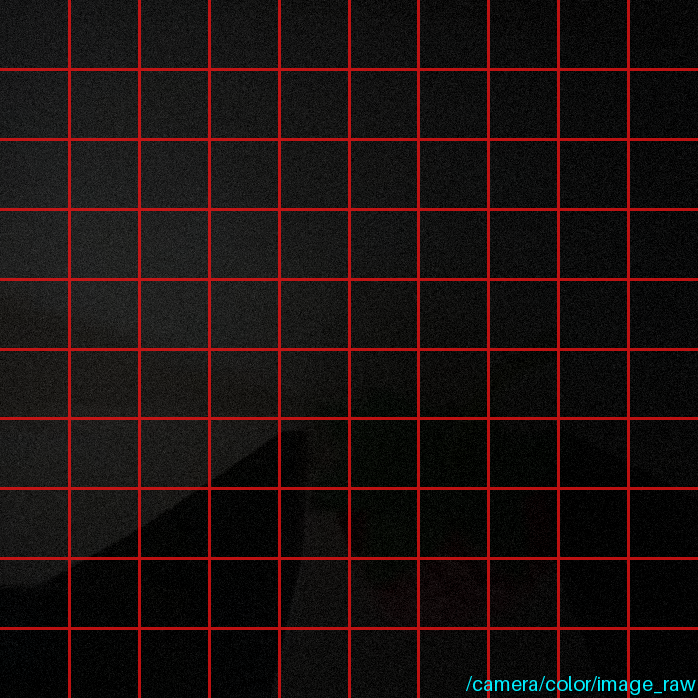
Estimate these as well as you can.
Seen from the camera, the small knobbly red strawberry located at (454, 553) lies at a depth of 3.8in.
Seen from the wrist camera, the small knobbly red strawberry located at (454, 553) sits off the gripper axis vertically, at 0.2in down.
